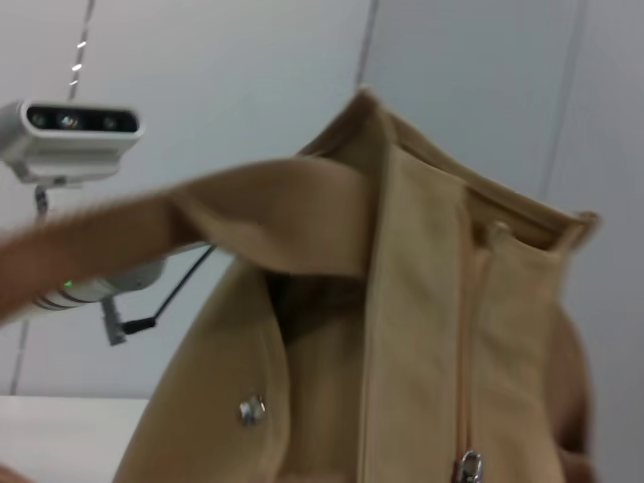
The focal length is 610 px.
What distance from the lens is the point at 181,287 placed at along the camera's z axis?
0.846m

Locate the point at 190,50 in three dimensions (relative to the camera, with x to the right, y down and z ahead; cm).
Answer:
(-18.1, -25.2, 80.3)

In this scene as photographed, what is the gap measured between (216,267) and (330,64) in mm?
339

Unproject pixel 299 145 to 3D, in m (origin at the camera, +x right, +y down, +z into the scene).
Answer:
(-0.043, -0.144, 0.896)

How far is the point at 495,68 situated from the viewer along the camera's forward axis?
732 millimetres

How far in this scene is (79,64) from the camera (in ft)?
2.448

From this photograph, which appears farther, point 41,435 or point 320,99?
point 320,99

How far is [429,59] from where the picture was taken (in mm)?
825

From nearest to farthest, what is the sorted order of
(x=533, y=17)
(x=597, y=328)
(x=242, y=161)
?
1. (x=597, y=328)
2. (x=533, y=17)
3. (x=242, y=161)

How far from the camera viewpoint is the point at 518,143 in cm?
68.7

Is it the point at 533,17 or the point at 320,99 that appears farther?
the point at 320,99

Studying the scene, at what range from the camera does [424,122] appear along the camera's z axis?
2.662 ft

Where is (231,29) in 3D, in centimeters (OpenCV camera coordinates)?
(-13.0, -28.7, 82.5)

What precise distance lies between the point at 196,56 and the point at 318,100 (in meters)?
0.186

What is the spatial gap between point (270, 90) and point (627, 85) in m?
0.460

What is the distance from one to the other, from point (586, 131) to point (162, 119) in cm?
51.3

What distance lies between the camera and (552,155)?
0.651m

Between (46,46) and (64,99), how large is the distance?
0.203ft

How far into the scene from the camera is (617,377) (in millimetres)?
576

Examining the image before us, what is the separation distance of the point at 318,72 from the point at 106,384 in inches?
20.68

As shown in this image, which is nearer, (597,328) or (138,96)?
(597,328)

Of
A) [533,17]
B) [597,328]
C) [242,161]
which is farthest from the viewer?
[242,161]

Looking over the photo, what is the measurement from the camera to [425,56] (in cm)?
83.1
